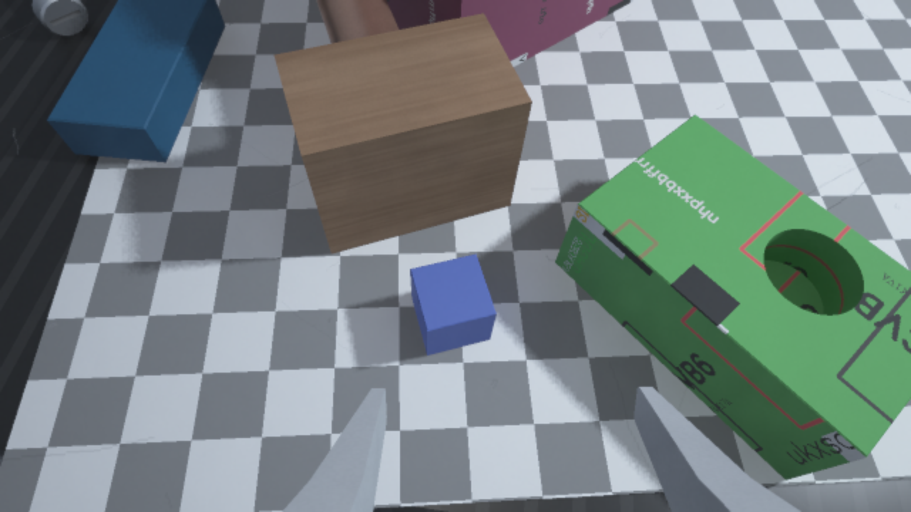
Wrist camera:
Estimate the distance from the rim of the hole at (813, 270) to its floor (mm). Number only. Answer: 24
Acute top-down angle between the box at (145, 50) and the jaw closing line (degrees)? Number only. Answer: 84
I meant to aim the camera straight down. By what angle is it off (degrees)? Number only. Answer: 30
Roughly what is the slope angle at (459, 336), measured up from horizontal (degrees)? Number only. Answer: 90
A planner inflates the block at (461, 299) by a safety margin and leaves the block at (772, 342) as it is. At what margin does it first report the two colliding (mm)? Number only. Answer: 39
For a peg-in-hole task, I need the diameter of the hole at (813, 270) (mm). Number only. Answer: 35
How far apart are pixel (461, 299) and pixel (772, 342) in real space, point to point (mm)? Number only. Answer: 107
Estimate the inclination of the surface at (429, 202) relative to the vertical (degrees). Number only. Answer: 0
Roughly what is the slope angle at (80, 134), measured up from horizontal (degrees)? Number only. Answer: 90
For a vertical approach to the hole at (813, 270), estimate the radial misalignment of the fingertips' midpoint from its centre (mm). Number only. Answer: 129
